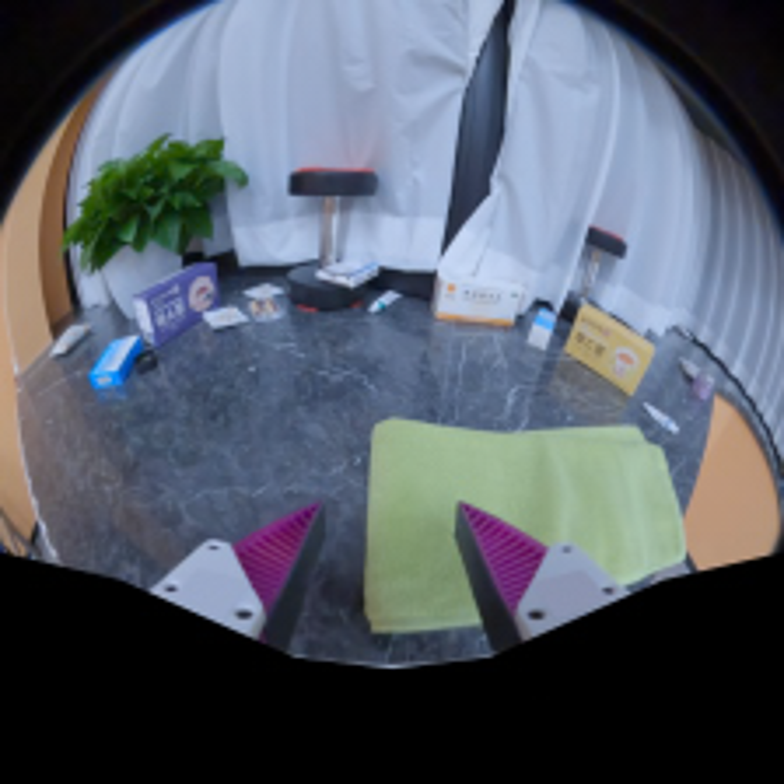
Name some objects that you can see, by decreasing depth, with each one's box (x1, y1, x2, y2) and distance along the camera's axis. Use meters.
white packet: [245, 284, 284, 301]; 0.592 m
white and orange box: [434, 273, 525, 326]; 0.543 m
black stool: [560, 228, 626, 322]; 0.534 m
black stool: [287, 168, 378, 312]; 0.516 m
small white blue box: [528, 308, 556, 350]; 0.509 m
white packet: [203, 308, 248, 329]; 0.492 m
yellow box: [564, 304, 654, 396]; 0.437 m
purple box: [133, 262, 220, 346]; 0.398 m
green towel: [364, 420, 686, 634]; 0.247 m

